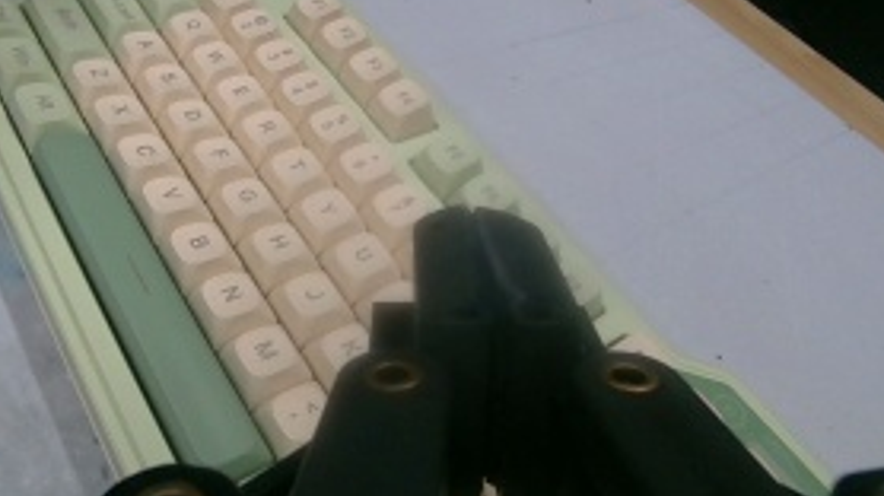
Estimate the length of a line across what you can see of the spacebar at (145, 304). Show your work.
True span ≈ 1.7 cm
Edges: (113, 323), (174, 288)
Span in pixels = √((174 − 113)² + (323 − 288)²) = 70 px
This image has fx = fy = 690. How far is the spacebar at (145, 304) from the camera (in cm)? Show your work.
Distance from the camera = focal length × true span ÷ span in pixels = 690 × 1.7 ÷ 70 = 16.8 cm
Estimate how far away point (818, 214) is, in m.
0.31
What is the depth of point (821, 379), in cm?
24.9
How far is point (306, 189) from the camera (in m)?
0.21
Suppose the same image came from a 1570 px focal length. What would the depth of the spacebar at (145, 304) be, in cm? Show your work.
Distance from the camera = focal length × true span ÷ span in pixels = 1570 × 1.7 ÷ 70 = 38.1 cm
